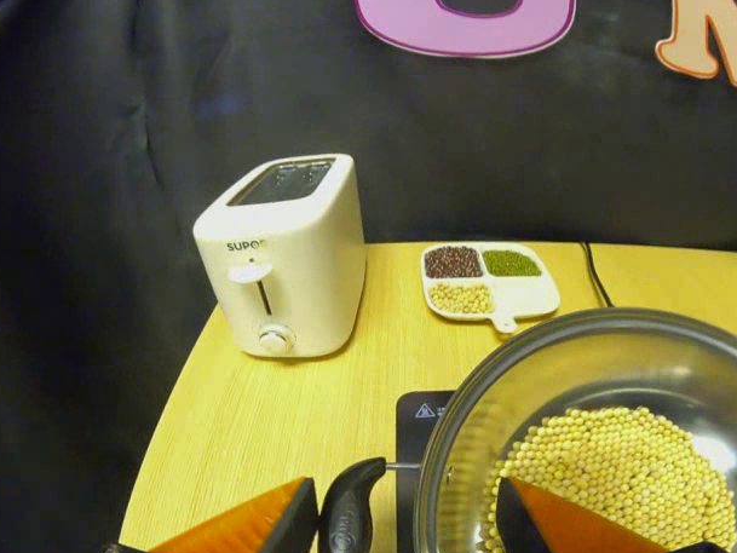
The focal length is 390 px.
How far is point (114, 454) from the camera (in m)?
0.426
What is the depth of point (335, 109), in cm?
39.9
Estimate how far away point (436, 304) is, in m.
0.401
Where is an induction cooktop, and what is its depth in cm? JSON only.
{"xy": [415, 419], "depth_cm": 26.1}
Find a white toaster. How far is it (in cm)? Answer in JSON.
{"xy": [283, 253], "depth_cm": 28.4}
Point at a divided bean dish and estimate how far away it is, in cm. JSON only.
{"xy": [488, 278], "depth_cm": 43.1}
